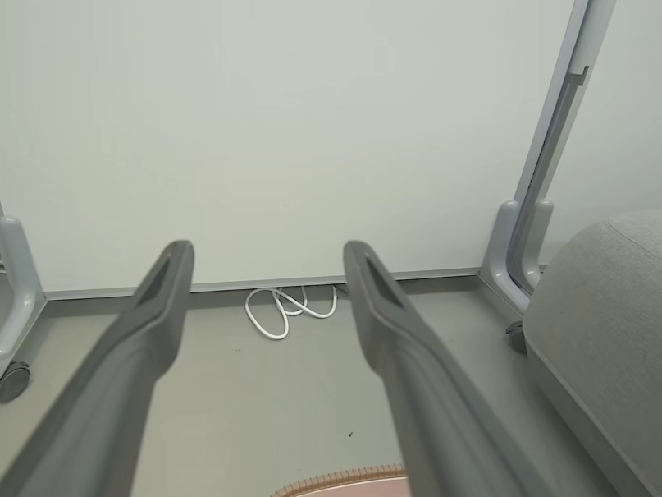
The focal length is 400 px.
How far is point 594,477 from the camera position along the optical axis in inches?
24.59

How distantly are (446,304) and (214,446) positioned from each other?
1.881 feet

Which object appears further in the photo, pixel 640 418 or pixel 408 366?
pixel 640 418

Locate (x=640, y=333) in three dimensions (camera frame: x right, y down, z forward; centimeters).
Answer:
(35.2, 9.6, 49.8)

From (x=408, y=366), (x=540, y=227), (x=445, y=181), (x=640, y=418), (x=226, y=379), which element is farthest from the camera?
(x=540, y=227)

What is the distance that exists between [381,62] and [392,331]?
64.9 cm

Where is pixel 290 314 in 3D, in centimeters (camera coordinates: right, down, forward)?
(-8.6, 13.8, 85.2)

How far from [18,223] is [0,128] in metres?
0.17

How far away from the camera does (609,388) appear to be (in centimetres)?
53.5

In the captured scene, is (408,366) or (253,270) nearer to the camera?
(408,366)

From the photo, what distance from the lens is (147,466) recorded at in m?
0.54

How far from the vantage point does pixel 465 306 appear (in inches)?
36.68

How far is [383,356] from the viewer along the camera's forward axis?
0.269 ft

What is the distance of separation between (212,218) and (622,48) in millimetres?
784

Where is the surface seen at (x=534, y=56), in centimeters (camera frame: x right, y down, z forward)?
(34.5, -32.8, 70.0)

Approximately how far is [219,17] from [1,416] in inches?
27.63

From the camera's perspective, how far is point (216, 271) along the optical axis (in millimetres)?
781

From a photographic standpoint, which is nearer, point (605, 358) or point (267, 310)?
point (605, 358)

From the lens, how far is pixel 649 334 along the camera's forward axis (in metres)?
0.49

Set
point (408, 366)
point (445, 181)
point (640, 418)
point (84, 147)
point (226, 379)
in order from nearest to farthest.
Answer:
point (408, 366) → point (640, 418) → point (84, 147) → point (226, 379) → point (445, 181)

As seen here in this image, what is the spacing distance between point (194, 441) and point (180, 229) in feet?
1.16

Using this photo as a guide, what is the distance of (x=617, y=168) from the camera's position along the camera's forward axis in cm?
87.0

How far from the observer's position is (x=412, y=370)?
7.2 centimetres
